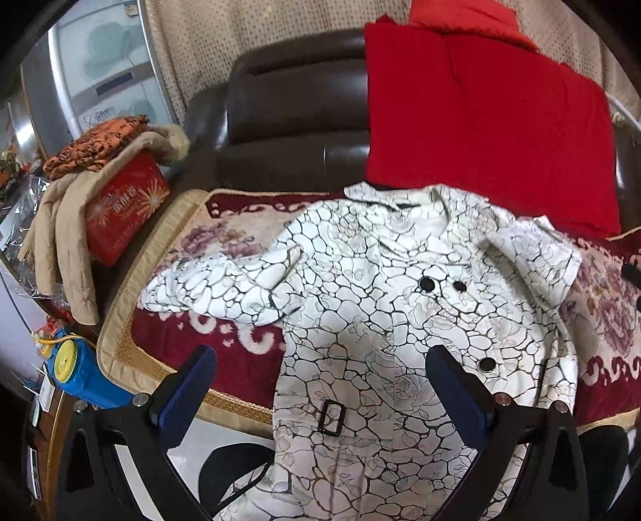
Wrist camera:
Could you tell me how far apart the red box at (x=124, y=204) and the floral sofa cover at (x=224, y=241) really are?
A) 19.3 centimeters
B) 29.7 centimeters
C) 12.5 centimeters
B) 29.7 centimeters
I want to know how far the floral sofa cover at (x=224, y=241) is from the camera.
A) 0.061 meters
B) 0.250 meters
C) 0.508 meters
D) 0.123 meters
C) 0.508 meters
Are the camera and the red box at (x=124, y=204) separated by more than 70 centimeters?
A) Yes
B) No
B) No
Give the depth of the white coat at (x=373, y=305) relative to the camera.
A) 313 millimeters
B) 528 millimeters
A) 313 millimeters
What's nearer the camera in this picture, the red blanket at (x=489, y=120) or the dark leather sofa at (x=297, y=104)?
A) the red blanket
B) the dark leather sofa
A) the red blanket
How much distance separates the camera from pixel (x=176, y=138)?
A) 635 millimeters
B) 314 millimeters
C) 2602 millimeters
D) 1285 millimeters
A) 635 millimeters
